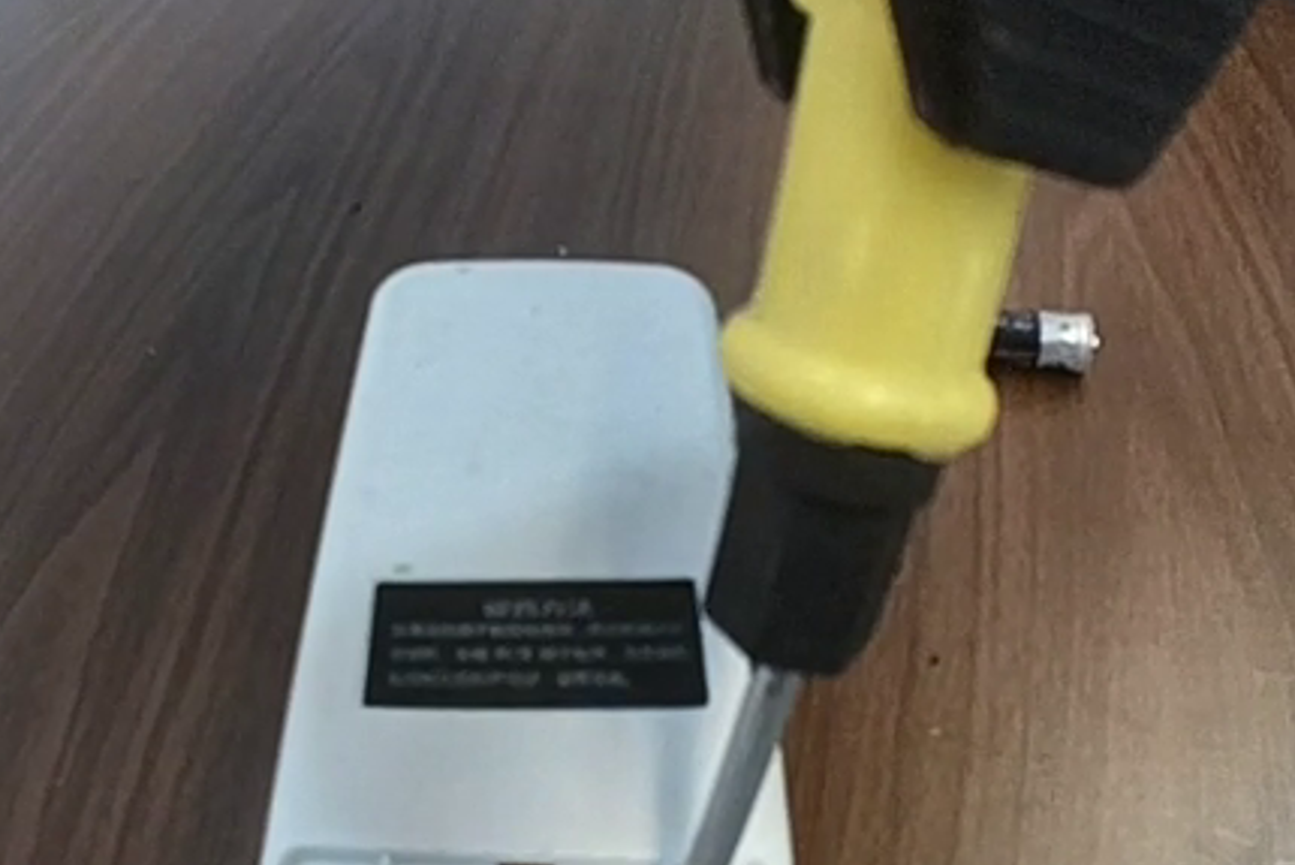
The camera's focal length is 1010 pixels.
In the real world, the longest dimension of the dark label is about 36 mm.
